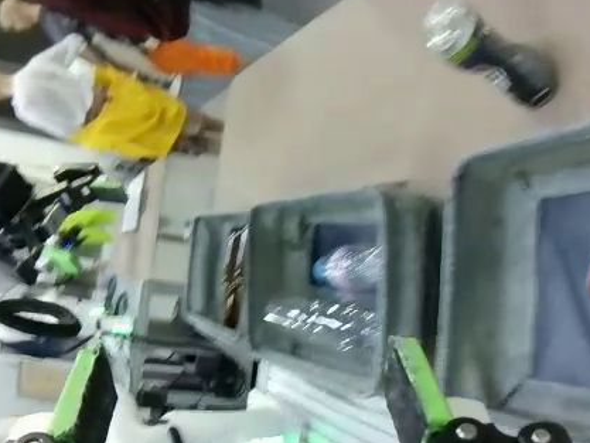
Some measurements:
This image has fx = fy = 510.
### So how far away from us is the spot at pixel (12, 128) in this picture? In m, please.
4.989 m.

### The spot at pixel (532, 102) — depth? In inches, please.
17.3 in.

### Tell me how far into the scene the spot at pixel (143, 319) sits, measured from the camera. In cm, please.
225.2 cm.

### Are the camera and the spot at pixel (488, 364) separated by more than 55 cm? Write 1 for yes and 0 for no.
0

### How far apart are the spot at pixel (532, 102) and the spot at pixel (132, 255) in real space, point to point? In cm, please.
236.6 cm.

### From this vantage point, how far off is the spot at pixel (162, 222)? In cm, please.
240.8 cm.

